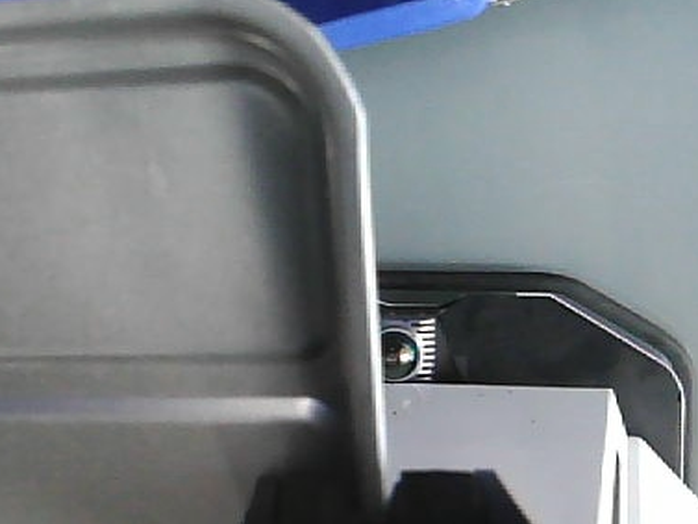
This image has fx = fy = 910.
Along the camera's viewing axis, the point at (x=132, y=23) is 11.2 centimetres out.
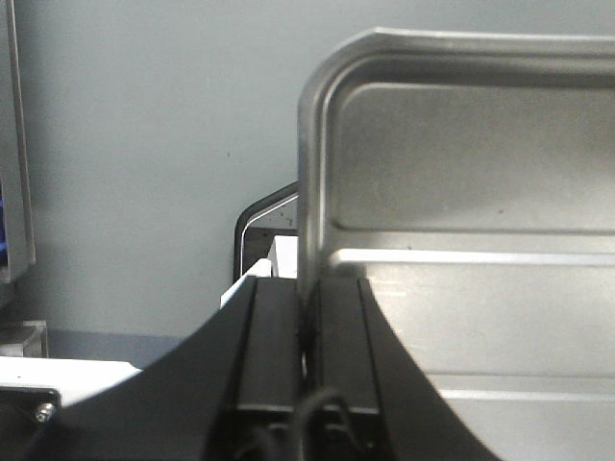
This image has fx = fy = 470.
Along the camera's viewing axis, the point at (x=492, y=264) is 14.9 centimetres out.
